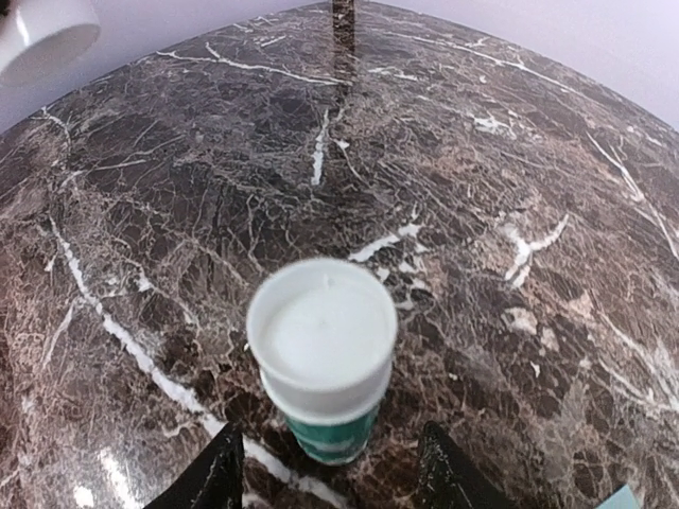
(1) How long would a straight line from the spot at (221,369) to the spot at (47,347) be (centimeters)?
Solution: 9.2
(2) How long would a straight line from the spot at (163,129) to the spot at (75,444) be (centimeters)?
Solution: 21.8
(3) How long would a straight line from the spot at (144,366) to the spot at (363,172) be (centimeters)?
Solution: 14.7
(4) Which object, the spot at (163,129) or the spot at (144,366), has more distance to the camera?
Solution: spot at (163,129)
